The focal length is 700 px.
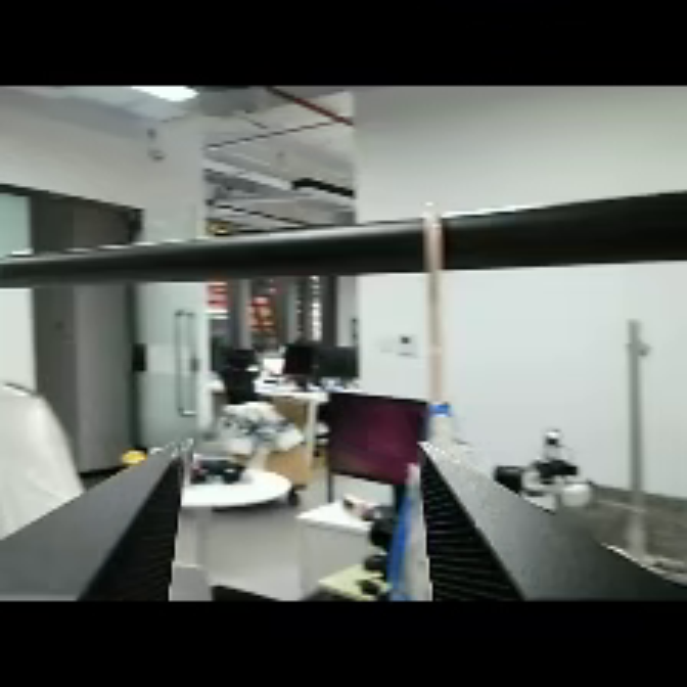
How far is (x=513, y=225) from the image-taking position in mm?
385

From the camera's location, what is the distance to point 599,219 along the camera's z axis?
338 millimetres

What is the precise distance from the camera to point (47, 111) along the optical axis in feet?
13.62

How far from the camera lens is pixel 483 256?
1.307ft
